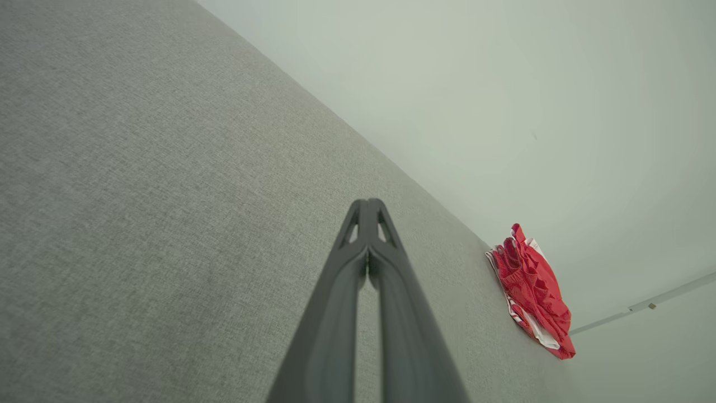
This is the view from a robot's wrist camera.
As for the skirting strip located at x=643, y=306 and pixel x=178, y=150, the farther away is the skirting strip located at x=643, y=306.
The depth of pixel x=263, y=348 is 15.7 cm.
The distance separating pixel x=243, y=317 and the skirting strip located at x=643, y=306 is roughly 132.4 cm.
When pixel x=366, y=189 and pixel x=243, y=317 are compared by camera distance, the farther is pixel x=366, y=189.
